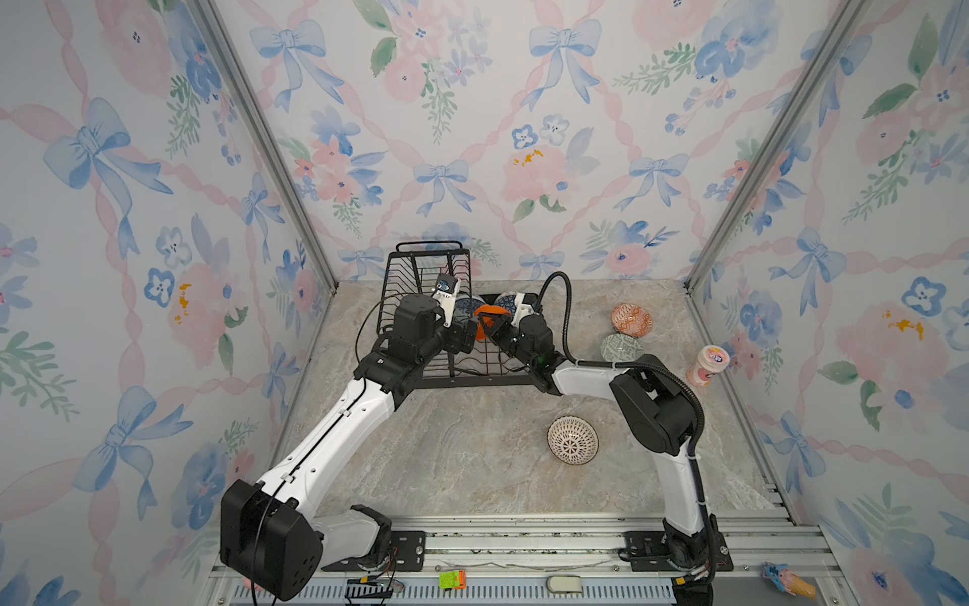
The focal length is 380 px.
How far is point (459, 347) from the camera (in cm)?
70.5
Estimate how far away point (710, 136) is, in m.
0.900
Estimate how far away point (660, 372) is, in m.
0.588
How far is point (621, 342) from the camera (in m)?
1.041
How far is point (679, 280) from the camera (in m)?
1.260
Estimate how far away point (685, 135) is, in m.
0.896
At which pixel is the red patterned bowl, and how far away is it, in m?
(631, 319), 1.114 m
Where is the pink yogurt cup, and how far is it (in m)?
(711, 359), 0.918 m
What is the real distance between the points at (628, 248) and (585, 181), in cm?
27.9
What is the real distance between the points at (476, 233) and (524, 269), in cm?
20.4
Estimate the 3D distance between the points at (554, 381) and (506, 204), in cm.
53.9
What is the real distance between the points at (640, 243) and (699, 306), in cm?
30.5
